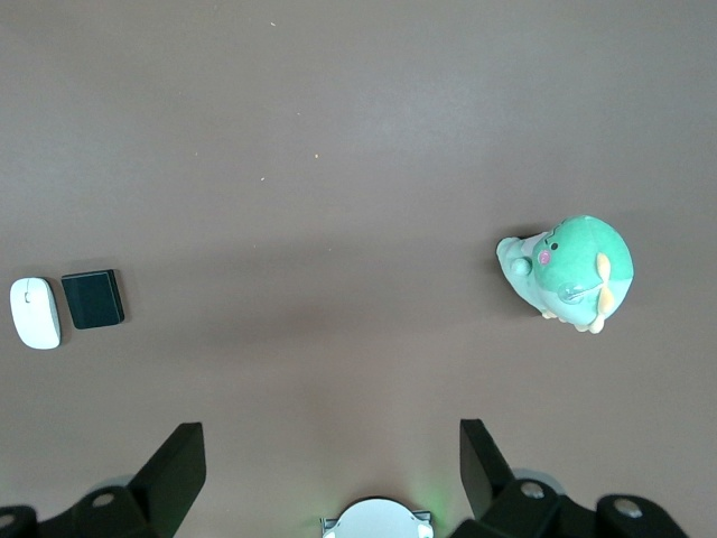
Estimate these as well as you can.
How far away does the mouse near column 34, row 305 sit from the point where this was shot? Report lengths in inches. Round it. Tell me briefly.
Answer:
The mouse near column 34, row 305 appears at a camera distance of 25 inches.
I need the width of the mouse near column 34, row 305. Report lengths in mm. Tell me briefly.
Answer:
Measured across, the mouse near column 34, row 305 comes to 59 millimeters.
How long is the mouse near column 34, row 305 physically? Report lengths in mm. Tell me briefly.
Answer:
At full length, the mouse near column 34, row 305 measures close to 112 millimeters.
